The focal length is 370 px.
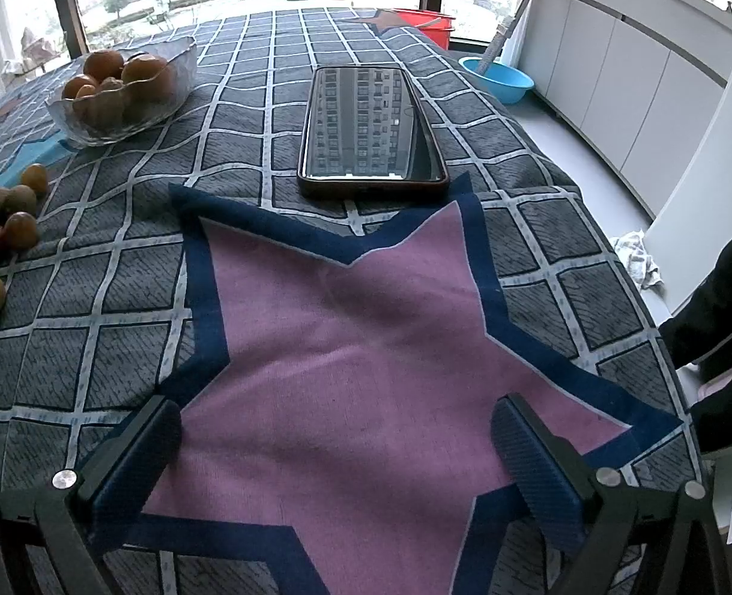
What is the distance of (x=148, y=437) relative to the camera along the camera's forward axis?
0.264 ft

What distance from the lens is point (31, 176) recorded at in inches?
6.20

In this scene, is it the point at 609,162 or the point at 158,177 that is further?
the point at 609,162

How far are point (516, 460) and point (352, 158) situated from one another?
6.06 inches

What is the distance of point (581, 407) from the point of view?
11.2 centimetres

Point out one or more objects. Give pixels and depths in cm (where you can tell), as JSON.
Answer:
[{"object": "phone", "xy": [371, 125], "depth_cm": 19.9}, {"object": "glass bowl", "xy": [128, 92]}, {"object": "grey checked cloth", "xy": [248, 83], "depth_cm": 25.4}]

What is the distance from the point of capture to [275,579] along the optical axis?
79 mm

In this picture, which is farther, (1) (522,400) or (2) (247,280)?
(2) (247,280)

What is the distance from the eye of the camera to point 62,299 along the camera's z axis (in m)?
0.126

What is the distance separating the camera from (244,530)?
0.087 m

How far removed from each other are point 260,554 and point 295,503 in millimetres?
20

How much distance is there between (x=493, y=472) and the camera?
0.328 ft

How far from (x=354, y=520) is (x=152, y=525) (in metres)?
0.062

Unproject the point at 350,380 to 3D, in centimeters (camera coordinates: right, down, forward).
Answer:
(-0.5, 2.7, 11.6)

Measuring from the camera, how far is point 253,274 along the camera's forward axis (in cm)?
13.8

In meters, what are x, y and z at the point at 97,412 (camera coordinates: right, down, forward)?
(-0.095, 0.042, 0.101)

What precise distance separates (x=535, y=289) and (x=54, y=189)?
0.286 m

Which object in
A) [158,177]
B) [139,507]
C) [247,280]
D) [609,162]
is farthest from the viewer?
[609,162]
